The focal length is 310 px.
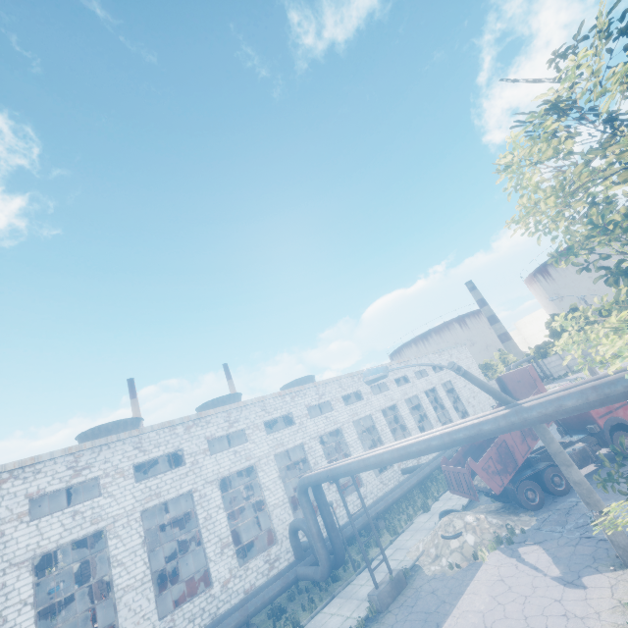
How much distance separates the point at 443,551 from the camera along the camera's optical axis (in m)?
14.0

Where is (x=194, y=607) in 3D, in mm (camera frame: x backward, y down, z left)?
(-16703, 15633, 6342)

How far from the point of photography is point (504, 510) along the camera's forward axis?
15859 mm

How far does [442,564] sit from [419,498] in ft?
30.0

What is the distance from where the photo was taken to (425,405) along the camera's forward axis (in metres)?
37.4

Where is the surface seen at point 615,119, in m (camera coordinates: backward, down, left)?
(-3.66, -2.27, -3.52)

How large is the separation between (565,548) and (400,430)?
41277mm

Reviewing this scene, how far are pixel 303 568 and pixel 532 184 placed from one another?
1922 centimetres

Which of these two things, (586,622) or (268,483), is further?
(268,483)

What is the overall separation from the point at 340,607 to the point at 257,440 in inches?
459

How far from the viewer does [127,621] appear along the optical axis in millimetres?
15094

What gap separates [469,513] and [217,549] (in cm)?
1432

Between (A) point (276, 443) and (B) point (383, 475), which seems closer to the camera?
(A) point (276, 443)

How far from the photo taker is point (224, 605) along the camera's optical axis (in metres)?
17.4

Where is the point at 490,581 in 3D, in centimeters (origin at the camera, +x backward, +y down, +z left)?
(-1127, 959, -632)

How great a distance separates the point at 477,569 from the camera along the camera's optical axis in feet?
40.2

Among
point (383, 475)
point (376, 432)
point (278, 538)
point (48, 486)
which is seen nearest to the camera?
point (48, 486)

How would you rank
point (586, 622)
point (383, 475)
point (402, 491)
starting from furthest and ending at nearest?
1. point (383, 475)
2. point (402, 491)
3. point (586, 622)

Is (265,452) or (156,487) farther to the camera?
(265,452)

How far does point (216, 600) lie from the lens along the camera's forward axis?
684 inches

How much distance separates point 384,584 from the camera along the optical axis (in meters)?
12.8

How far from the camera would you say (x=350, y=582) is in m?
15.5

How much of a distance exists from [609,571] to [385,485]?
20.2 metres
